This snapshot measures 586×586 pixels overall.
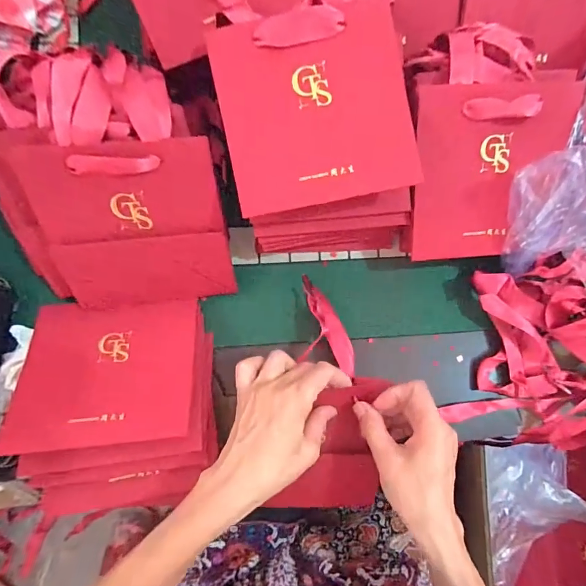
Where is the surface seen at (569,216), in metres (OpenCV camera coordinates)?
(0.241, -0.065, 0.319)

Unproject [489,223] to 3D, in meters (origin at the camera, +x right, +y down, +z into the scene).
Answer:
(0.184, -0.063, 0.350)

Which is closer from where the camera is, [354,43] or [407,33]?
[354,43]

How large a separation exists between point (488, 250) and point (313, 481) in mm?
278

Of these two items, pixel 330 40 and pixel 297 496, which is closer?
pixel 330 40

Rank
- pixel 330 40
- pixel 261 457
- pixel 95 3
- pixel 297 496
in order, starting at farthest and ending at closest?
pixel 95 3 → pixel 297 496 → pixel 330 40 → pixel 261 457

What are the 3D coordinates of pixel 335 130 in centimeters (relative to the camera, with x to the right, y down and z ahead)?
(3.6, -12.2, 31.1)

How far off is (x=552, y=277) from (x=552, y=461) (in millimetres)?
325

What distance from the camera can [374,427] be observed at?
32.3 cm

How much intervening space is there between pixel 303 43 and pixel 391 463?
334mm

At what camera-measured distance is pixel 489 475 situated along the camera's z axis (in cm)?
48.9

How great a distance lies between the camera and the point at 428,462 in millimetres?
286

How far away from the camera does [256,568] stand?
0.403 m

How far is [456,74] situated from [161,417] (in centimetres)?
36.4

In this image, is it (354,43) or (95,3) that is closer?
(354,43)

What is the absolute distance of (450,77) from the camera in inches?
12.50

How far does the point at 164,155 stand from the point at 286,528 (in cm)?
38.3

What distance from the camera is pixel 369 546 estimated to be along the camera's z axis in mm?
416

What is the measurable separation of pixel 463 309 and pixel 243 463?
0.866ft

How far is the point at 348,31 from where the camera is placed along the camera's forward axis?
31.0cm

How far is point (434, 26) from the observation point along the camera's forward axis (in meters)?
0.382

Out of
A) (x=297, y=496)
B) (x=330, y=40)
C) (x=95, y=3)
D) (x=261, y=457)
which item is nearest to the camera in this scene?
(x=261, y=457)

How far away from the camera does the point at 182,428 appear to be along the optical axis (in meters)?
0.318
